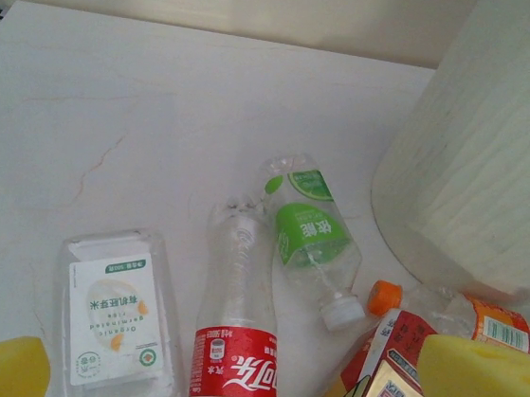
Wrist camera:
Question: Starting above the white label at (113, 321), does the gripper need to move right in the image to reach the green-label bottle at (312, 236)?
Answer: yes

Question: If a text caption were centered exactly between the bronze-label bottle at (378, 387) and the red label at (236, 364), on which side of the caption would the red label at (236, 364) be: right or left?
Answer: left

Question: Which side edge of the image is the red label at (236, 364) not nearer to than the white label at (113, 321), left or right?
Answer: left

